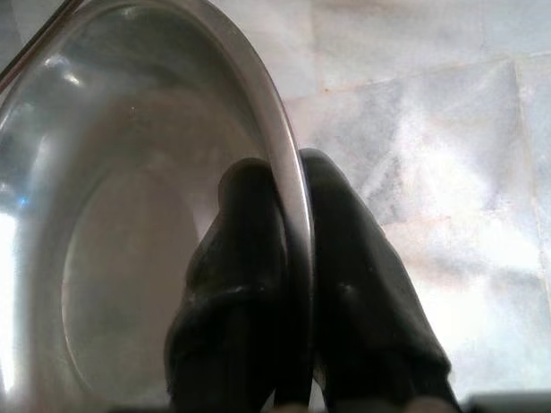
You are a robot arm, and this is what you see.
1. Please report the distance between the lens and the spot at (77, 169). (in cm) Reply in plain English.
From where the picture was taken, the spot at (77, 169) is about 17.3 cm away.
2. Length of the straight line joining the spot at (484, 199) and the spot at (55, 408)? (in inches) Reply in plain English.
The spot at (55, 408) lies at a distance from the spot at (484, 199) of about 24.8 in.
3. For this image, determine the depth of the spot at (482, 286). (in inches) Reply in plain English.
The camera is separated from the spot at (482, 286) by 23.4 in.
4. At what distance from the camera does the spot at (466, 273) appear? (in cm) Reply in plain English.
Looking through the camera, the spot at (466, 273) is about 60.0 cm away.
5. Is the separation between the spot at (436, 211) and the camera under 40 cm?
no
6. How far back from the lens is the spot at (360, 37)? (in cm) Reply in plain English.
From the viewpoint of this photo, the spot at (360, 37) is 62.6 cm away.
